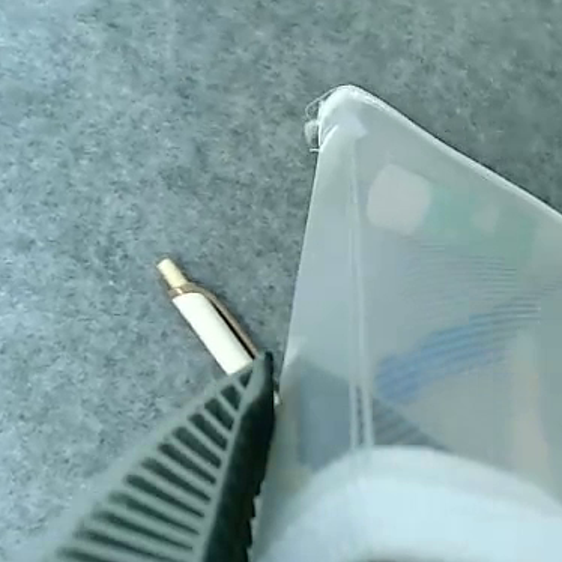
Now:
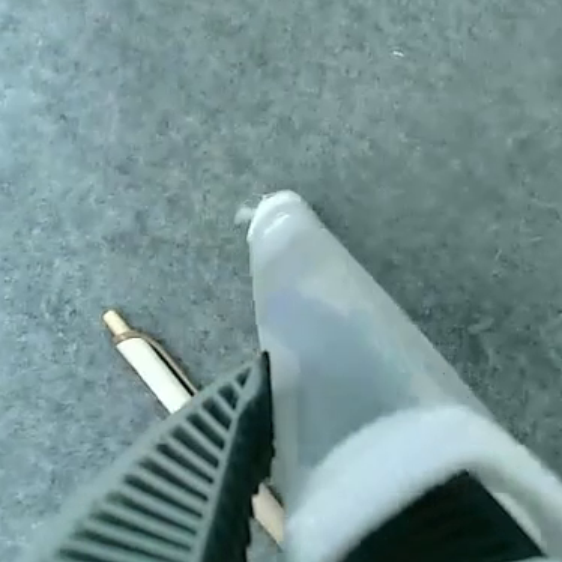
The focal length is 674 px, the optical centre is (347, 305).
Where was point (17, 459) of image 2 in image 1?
[64, 414]
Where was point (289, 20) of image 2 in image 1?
out of view
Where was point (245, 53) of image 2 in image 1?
out of view
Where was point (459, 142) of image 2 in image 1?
out of view
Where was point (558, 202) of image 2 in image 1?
out of view
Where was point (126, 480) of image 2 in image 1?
on the gripper
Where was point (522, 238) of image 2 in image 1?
out of view
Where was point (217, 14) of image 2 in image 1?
out of view
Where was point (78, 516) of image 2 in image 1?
on the gripper
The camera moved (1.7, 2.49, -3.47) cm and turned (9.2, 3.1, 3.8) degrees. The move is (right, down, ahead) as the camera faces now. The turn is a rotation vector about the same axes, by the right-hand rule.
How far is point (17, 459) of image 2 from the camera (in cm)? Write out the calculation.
Same point in image 1: (64, 414)
Lens distortion: small
Corrected for the turn = (64, 414) rotated by (-9.2, -3.1, -3.8) degrees = (19, 555)
Parallax in y = 555 - 459 = 96 px
Pixels from centre = 555 - 305 = 250 px
Depth = (focal length * move down - pixels from centre * move ahead) / parallax = (674 * 2.49 - 250 * (-3.47)) / 96 = (1678.26 - (-867.5)) / 96 = 2545.76 / 96 = 26.5 cm
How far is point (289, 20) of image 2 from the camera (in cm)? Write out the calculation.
Same point in image 1: out of view, so can't triangulate
Depth by eye ~ 31.2 cm
